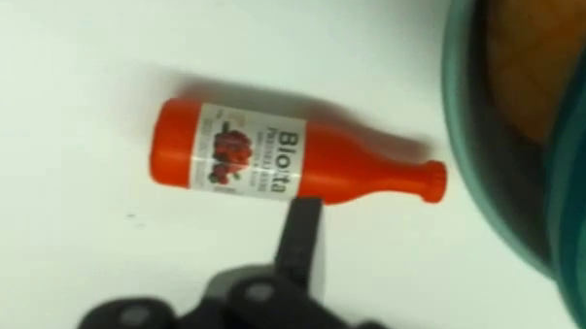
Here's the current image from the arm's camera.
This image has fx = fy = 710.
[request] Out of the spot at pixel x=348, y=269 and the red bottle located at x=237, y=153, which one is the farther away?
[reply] The spot at pixel x=348, y=269
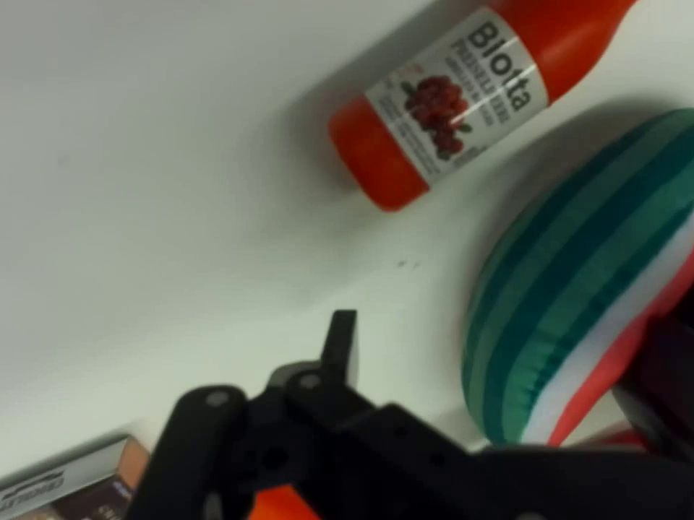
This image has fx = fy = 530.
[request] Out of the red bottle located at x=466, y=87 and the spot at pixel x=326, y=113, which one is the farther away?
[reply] The spot at pixel x=326, y=113
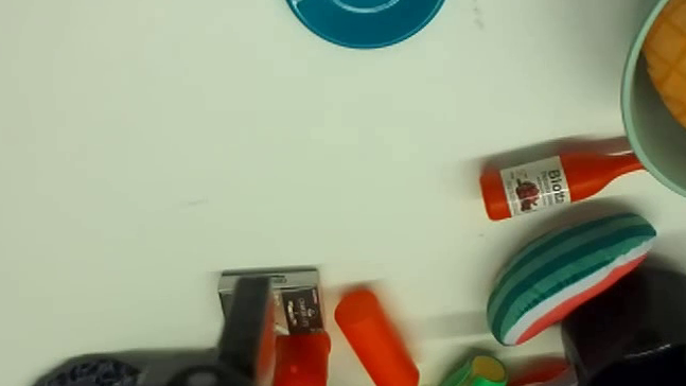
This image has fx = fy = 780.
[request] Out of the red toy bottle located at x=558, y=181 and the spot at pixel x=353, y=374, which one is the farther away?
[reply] The spot at pixel x=353, y=374
